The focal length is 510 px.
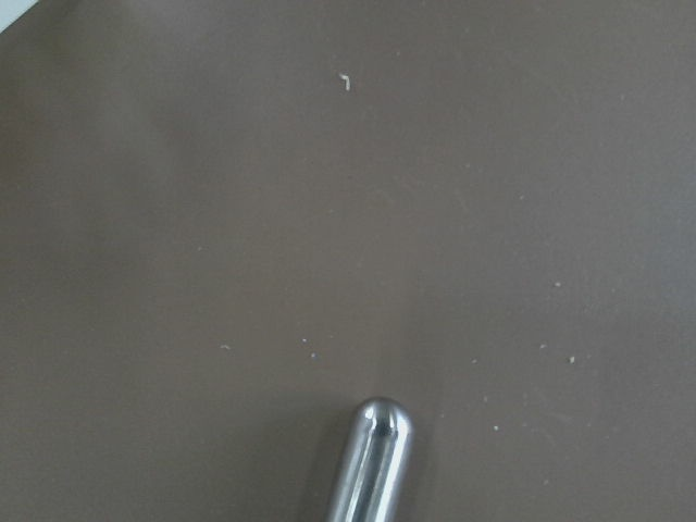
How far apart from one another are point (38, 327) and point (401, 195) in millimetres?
152

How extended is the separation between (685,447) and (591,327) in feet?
0.187

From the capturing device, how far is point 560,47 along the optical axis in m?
0.208

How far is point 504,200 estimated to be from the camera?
0.202m

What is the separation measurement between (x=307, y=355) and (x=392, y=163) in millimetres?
83

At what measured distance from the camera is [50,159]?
0.204 metres

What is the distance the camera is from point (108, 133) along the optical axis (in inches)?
8.06

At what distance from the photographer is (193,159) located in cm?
20.4

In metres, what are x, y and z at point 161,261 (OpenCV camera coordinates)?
(-0.074, -0.001, 0.199)

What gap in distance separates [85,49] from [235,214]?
3.72 inches

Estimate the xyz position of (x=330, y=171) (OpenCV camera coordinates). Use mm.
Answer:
(-7, -37, 203)

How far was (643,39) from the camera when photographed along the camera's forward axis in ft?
0.684

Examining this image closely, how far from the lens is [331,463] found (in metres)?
0.191

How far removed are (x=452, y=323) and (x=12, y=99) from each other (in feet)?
0.657

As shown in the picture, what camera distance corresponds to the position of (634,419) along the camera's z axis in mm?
193

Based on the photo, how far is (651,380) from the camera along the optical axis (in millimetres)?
194

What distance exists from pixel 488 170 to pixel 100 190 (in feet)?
0.511

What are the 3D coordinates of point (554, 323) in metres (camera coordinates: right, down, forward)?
(0.080, 0.023, 0.197)
